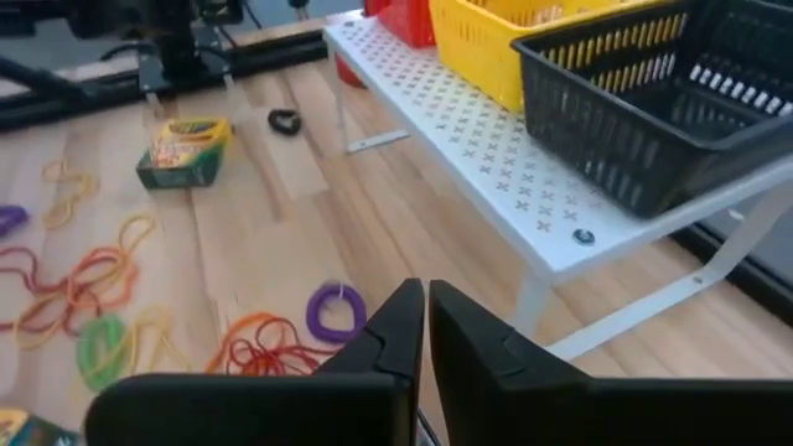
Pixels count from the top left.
Prompt: How far across, left or right, is the yellow basket near <477, 25> from the jaws? Report lengths in meters. Roughly is fine.
Response: right by 0.04

Prompt: Which horizontal and vertical shift centers the end effector on the black basket near <659, 81>? Report lengths in meters. Roughly is fine.
Response: right by 0.17, up by 0.05

Prompt: What's the depth of the yellow basket near <477, 25> in this frame? Report lengths in meters. Roughly is fine. Just the number.
Response: 0.24

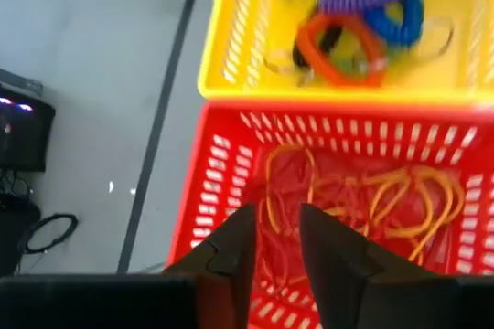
Prompt: How far across, left or right, is the red basket near <482, 144> from the jaws? Report lengths in meters. Roughly is fine.
Response: right by 0.09

Prompt: Which horizontal and vertical shift centers the end effector on the yellow basket near <480, 72>? Report lengths in meters. Roughly is fine.
Response: right by 0.11, up by 0.05

Prompt: What's the depth of the red basket near <482, 144> in this frame? Report lengths in meters. Roughly is fine. Just the number.
Response: 0.13

